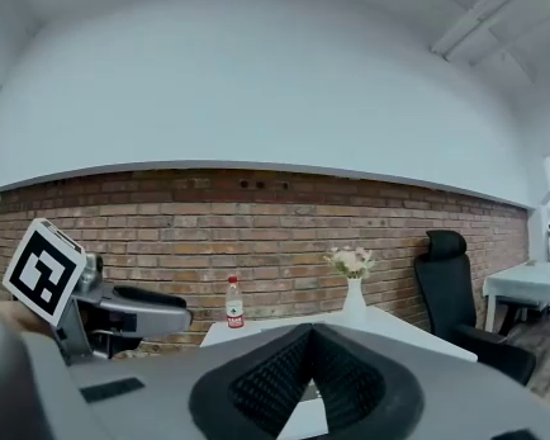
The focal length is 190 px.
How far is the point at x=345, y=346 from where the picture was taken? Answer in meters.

That's 0.072 m.

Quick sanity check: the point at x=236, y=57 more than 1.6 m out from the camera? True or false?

false

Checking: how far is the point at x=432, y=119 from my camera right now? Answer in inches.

34.1 in or so.

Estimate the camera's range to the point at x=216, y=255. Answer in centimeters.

It's roughly 83.7 cm from the lens.

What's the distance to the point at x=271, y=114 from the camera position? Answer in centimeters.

The depth is 78.1 cm.

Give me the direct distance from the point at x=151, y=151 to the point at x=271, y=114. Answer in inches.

About 20.3 in.

